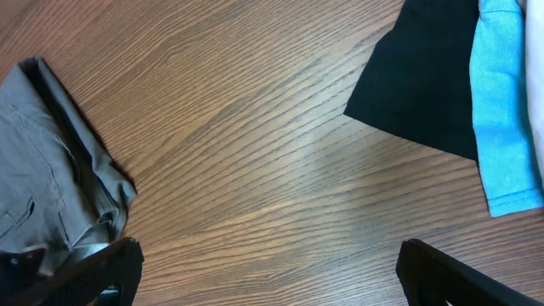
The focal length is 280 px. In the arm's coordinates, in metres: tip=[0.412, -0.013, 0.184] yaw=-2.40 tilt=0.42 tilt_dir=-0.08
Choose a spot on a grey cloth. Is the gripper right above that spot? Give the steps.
Grey cloth: pixel (66, 195)
Going straight down, the gripper lands at: (326, 163)
Error right in the picture ≈ -0.346 m
Error up in the picture ≈ -0.059 m
Picture right, in the arm's axes = (cos(yaw), sin(yaw)) = (cos(-2.40), sin(-2.40)) = (-0.737, -0.675)
Picture up, in the arm's axes = (-sin(yaw), cos(yaw)) = (0.675, -0.737)
Move = error right × picture right + error up × picture up = -0.346 × (-0.737, -0.675) + (-0.059) × (0.675, -0.737) = (0.215, 0.277) m
Target = tip + move = (0.412, -0.013) + (0.215, 0.277) = (0.627, 0.264) m
Length of the move = √(0.215² + 0.277²) = 0.351 m
Lined up (within 0.02 m)? 0.351 ≥ 0.02, so no
